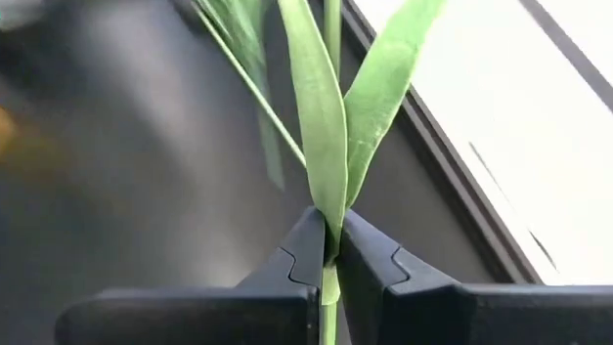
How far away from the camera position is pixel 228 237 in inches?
10.37

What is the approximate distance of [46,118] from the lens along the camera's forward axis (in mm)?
298

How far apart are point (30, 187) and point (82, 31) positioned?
0.165 meters

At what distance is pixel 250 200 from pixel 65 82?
0.225 m

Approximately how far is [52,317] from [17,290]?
0.040m

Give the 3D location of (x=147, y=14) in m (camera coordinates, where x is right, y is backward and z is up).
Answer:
(-0.166, -0.326, 0.165)

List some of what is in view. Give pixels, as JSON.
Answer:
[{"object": "stem", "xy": [329, 326]}]

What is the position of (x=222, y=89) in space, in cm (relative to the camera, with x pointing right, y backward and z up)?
(-7.9, -29.9, 7.9)

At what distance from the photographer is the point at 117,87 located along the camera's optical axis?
0.999 feet

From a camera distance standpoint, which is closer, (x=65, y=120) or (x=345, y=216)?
(x=345, y=216)

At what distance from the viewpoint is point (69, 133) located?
0.293m

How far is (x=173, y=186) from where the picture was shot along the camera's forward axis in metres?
0.276

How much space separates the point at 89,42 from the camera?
12.57 inches

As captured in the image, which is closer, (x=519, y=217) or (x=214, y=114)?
(x=519, y=217)

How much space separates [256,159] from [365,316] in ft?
0.725

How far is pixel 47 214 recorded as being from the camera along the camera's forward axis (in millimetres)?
274

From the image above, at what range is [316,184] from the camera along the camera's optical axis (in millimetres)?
104

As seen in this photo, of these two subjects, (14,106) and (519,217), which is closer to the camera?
(519,217)
